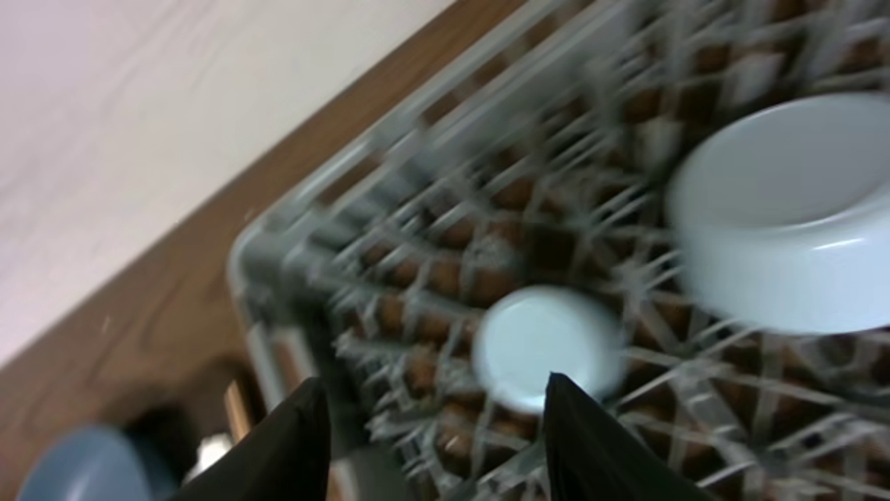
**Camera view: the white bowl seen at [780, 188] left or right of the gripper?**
right

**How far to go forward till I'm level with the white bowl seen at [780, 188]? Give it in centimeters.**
10.6

